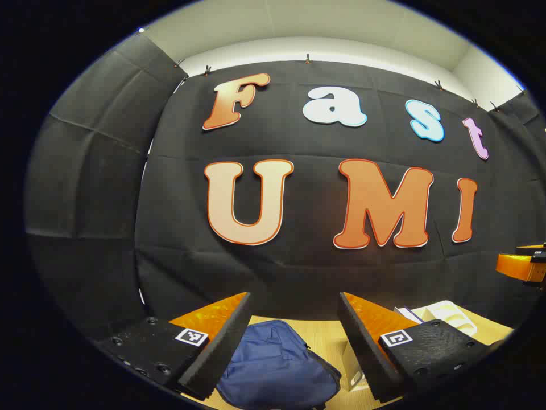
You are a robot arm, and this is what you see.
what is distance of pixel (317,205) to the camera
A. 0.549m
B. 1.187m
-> A
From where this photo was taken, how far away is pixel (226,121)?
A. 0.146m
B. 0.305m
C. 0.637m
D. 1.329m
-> C
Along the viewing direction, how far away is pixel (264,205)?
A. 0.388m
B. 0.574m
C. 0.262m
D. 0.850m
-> B
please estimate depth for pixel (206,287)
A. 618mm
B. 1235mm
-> A
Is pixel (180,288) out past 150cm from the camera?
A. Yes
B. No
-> B
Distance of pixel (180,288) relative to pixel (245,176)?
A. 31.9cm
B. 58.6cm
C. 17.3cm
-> B
